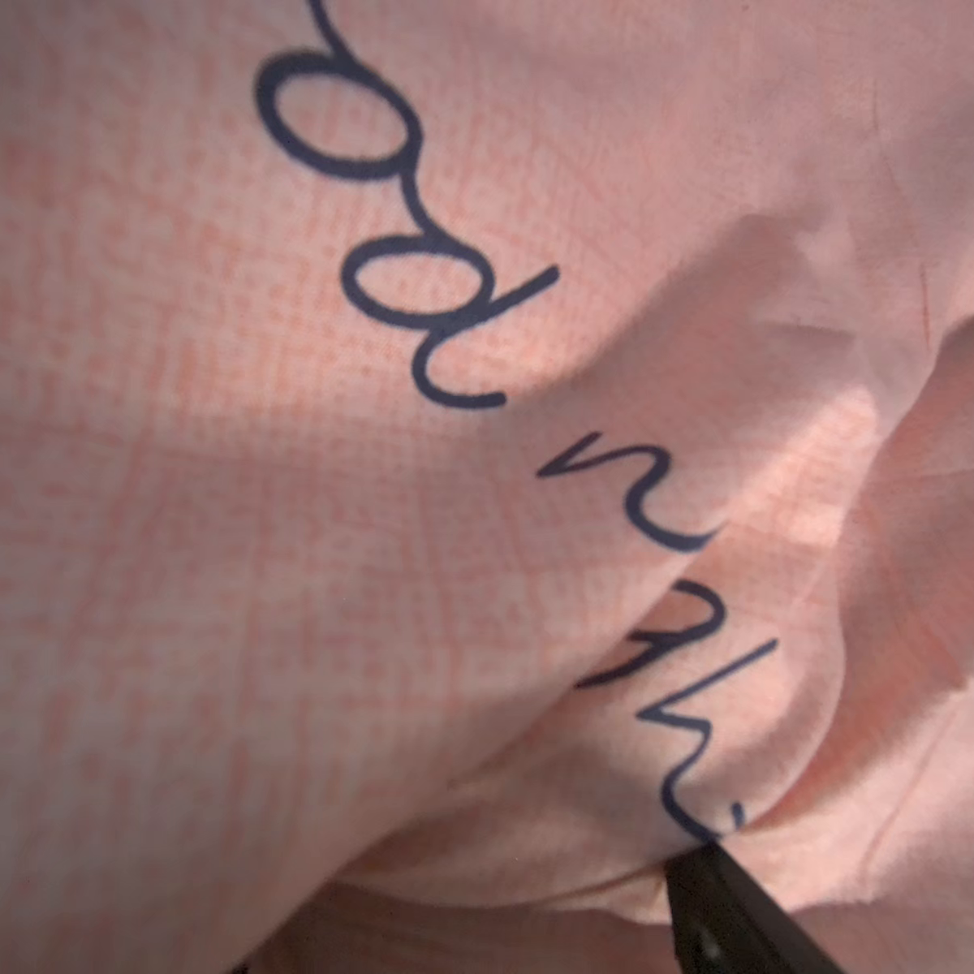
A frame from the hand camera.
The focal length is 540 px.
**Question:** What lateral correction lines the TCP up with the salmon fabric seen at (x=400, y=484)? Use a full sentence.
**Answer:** Relative to the jaws, the side-to-side position of the salmon fabric is 1.0cm to the left.

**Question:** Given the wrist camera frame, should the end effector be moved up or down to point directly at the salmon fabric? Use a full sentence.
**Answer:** To face the salmon fabric head-on, the arm should shift in its camera frame up.

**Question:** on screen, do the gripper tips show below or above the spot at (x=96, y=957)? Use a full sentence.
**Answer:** The gripper tips appear above the spot at (x=96, y=957) in the shot.

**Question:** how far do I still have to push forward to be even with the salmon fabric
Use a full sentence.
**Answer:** Only counting the approach direction, the salmon fabric is forward of the fingertip plane by 0.9cm.

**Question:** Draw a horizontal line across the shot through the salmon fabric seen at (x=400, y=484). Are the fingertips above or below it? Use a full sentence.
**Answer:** In the shot, the fingertips are below the salmon fabric seen at (x=400, y=484).

